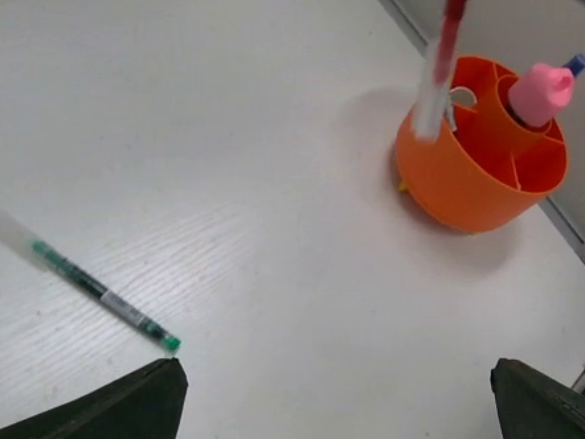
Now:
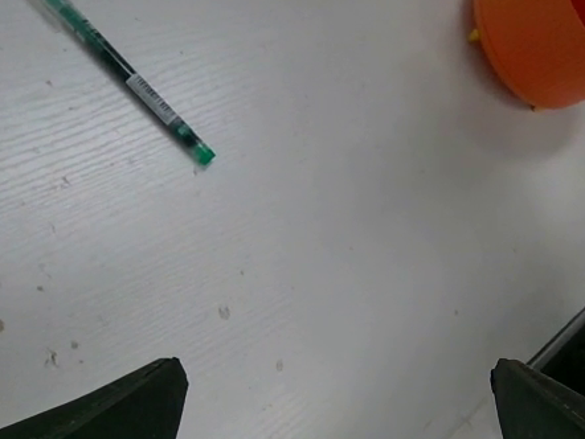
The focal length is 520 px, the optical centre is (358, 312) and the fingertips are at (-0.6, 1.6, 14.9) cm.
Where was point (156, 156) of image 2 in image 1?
[131, 353]
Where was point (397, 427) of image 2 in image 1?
out of view
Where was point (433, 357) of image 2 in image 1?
out of view
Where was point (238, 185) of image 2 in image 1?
[205, 362]
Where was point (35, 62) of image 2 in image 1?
[26, 300]
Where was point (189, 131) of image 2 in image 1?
[156, 327]
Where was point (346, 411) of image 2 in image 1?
out of view
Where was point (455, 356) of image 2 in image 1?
out of view
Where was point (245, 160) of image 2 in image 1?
[209, 339]
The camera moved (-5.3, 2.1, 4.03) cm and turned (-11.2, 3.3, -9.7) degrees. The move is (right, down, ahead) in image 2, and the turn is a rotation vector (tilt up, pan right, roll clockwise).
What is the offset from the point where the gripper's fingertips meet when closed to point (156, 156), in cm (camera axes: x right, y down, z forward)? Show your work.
Same point in image 1: (131, 353)
Lens distortion: small
With the camera's turn undone = (131, 353) rotated by (11.2, -3.3, 9.7) degrees = (97, 208)
Parallax in x = 97 - 156 = -59 px
Pixels from centre = 97 - 358 = -261 px
Depth = (focal length * move right - pixels from centre * move ahead) / parallax = (520 * (-5.3) - (-261) * 4.03) / (-59) = (-2756 - (-1051.83)) / (-59) = -1704.17 / (-59) = 28.9 cm
Right of the camera: about -11.4 cm
Down from the camera: about -8.8 cm
From the fingertips = (right, down, depth) - fingertips = (-11.4, -8.8, 28.9) - (-0.6, 1.6, 14.9) = (-10.8, -10.4, 14.0) cm
Is that point where the fingertips would close? no
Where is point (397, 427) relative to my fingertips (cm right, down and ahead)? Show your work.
Same point in image 1: out of view, so can't triangulate
Estimated depth: about 35.4 cm
Right of the camera = (x - centre x) * depth / focal length = (397 - 358) * 35.4 / 520 = 2.7 cm
Down from the camera = (y - centre y) * depth / focal length = (427 - 312) * 35.4 / 520 = 7.8 cm
From the fingertips = (right, down, depth) - fingertips = (2.7, 7.8, 35.4) - (-0.6, 1.6, 14.9) = (3.3, 6.2, 20.5) cm
Is that point where the fingertips would close? no
